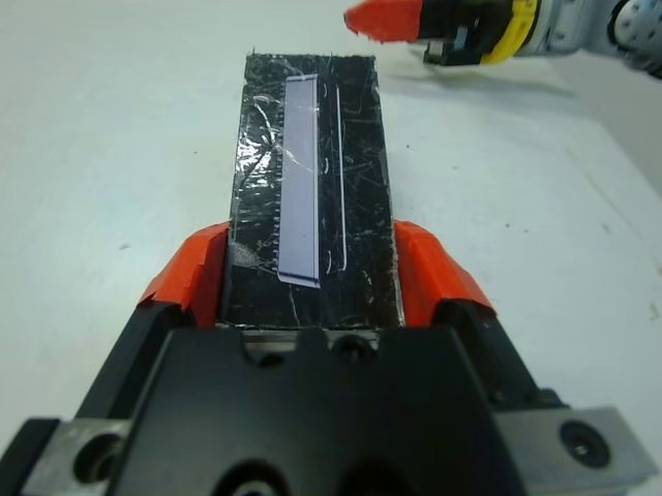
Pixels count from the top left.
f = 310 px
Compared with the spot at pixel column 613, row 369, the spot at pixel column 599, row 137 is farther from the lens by 12 centimeters.
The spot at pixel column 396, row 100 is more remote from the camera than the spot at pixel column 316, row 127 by 11 centimeters.
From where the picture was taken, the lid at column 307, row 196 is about 12 centimeters away.
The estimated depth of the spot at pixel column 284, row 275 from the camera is 10 centimeters.
